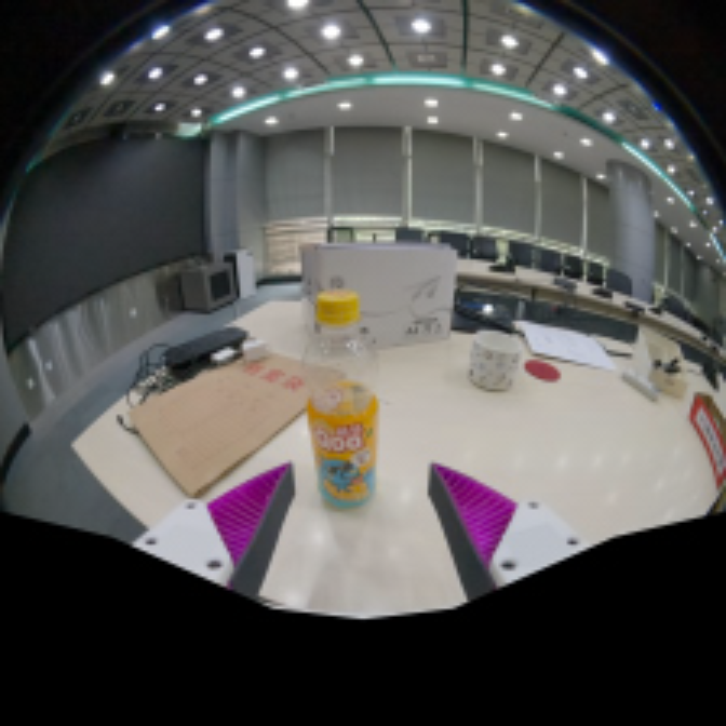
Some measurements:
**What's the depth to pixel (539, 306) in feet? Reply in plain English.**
The camera is 6.1 feet from pixel (539, 306).

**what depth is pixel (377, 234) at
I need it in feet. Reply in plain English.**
Roughly 15.7 feet from the viewpoint.

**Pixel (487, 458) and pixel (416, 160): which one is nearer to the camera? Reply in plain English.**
It looks like pixel (487, 458) is nearer.

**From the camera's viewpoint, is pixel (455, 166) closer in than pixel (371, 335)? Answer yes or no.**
no

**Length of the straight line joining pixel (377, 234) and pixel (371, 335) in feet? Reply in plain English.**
That's roughly 15.6 feet.

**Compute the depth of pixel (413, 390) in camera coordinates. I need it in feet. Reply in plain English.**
That's 1.6 feet.

